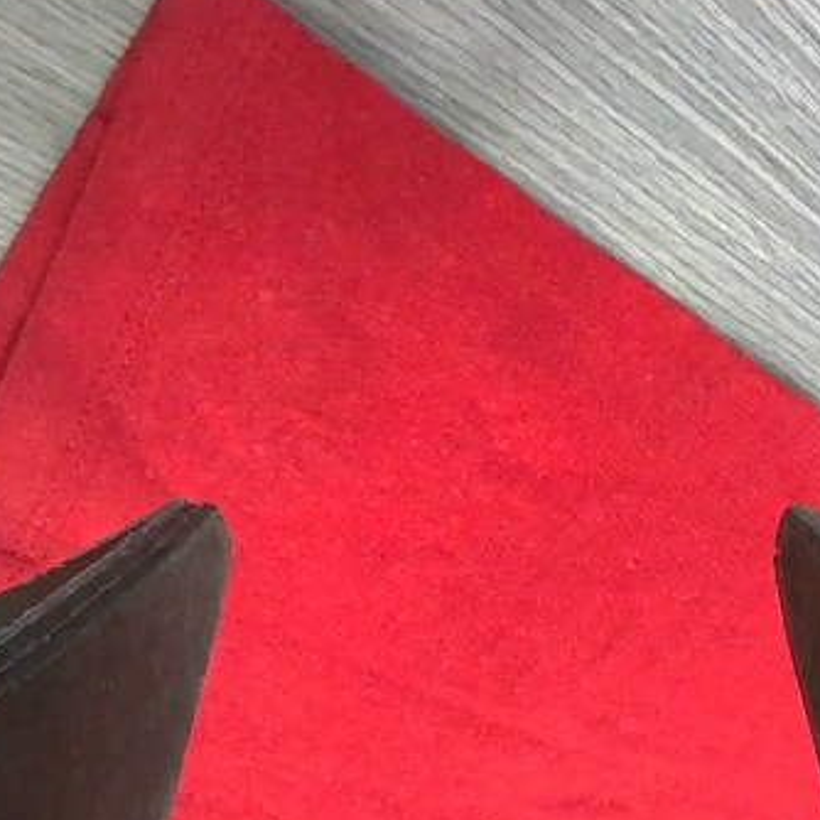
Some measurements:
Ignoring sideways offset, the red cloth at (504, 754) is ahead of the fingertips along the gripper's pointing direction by 1.9 cm.
